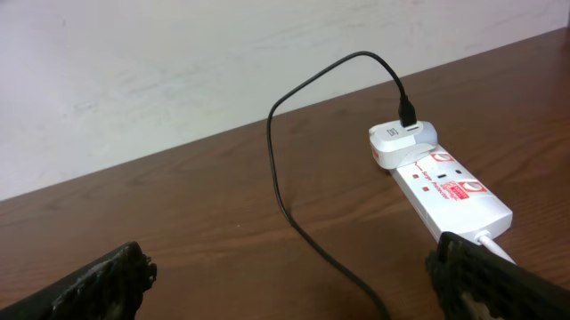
x, y, z in cm of the white adapter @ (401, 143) relative to the camera (x right, y down, z forward)?
Answer: (13.0, -1.6, 31.6)
how far is the narrow white power-strip socket from the camera along each axis (x right, y down, z forward)? give three numbers in cm.
Answer: (15.7, 4.4, 25.6)
